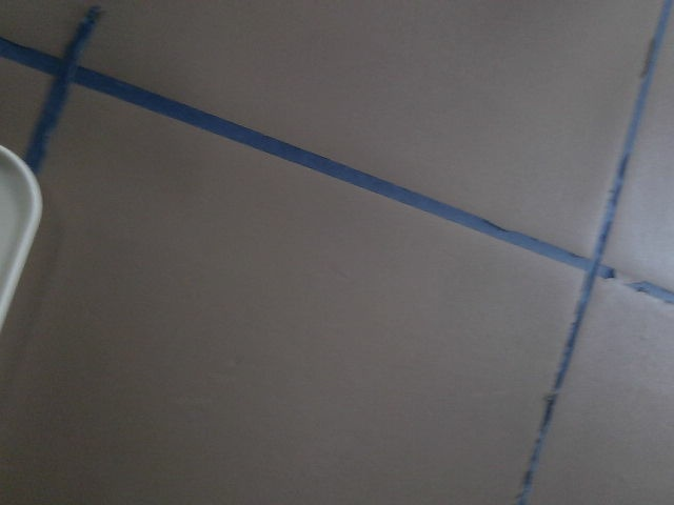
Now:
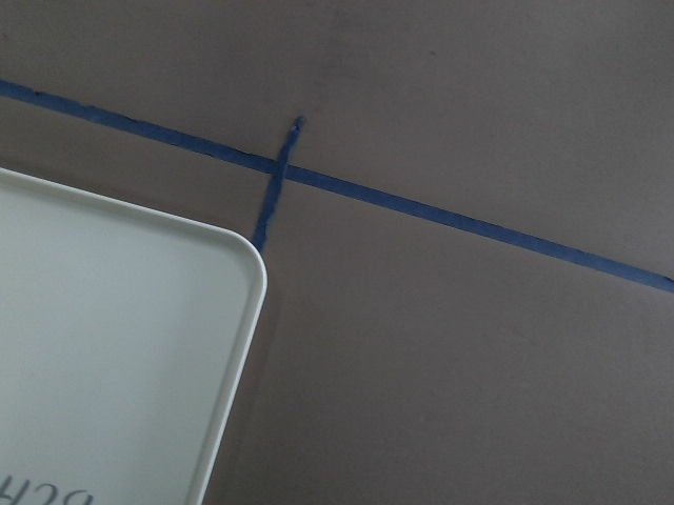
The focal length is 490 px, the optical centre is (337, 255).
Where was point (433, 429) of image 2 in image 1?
[163, 364]
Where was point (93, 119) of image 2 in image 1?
out of view
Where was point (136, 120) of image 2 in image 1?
out of view
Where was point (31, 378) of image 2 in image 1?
out of view
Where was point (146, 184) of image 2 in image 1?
out of view
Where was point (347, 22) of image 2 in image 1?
out of view
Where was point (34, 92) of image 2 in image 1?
out of view
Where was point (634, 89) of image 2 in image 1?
[407, 19]
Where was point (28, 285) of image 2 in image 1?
out of view
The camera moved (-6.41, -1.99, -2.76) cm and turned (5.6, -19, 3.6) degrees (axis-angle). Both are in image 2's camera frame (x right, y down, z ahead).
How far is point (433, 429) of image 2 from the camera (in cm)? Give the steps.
In image 1: (163, 364)
Lens distortion: small
With the camera's turn undone = (163, 364) rotated by (-5.6, 19, -3.6) degrees = (338, 414)
Parallax in x = 338 - 433 = -95 px
Pixels from centre = 338 - 337 = 1 px
Depth = (focal length * move right - pixels from centre * move ahead) / parallax = (490 * (-6.41) - 1 * (-2.76)) / (-95) = (-3140.9 - (-2.76)) / (-95) = -3138.14 / (-95) = 33.0 cm
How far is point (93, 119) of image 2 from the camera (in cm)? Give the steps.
In image 1: out of view, so can't triangulate
Estimated depth ~ 31.9 cm
